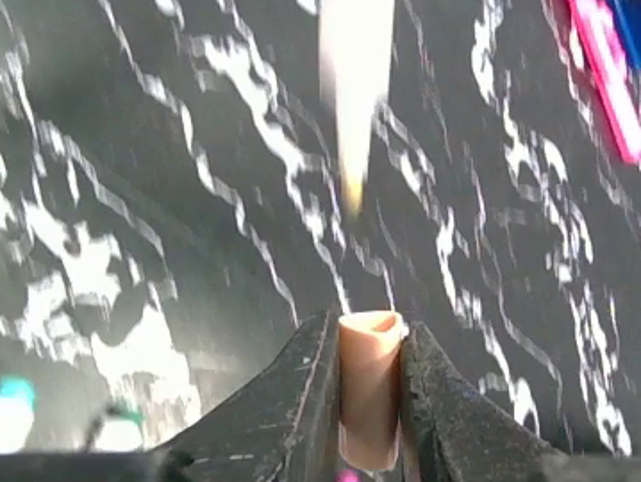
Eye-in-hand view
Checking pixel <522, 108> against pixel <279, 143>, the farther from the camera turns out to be pixel <522, 108>.
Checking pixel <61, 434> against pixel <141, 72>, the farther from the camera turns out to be pixel <141, 72>.
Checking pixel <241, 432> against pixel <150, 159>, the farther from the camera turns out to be pixel <150, 159>.
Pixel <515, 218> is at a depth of 38.7 cm.
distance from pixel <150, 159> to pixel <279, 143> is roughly 5.8 cm
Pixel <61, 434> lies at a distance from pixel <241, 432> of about 16.6 cm.
